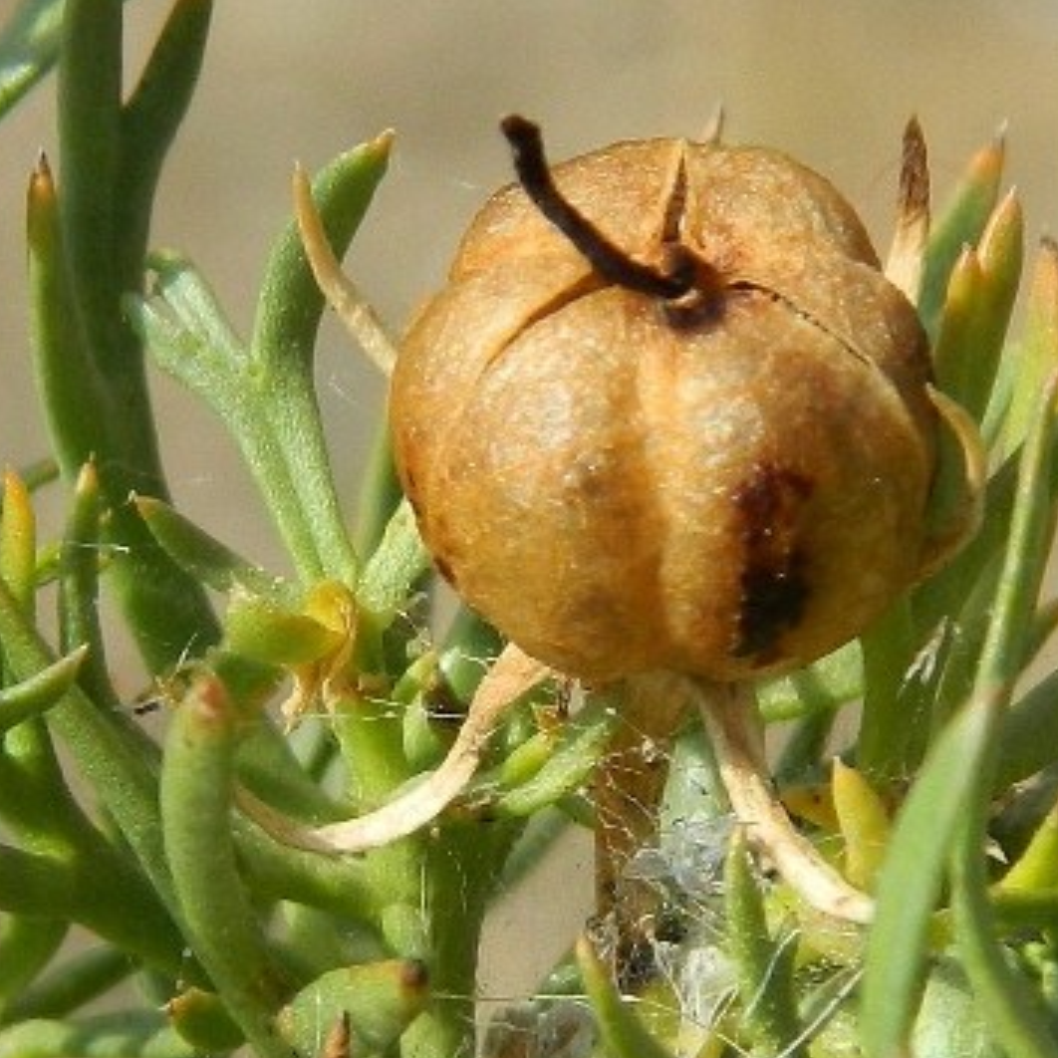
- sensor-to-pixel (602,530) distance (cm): 7.0
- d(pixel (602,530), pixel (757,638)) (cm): 0.3
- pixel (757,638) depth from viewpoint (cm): 7.0
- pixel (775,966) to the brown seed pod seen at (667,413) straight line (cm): 1.2
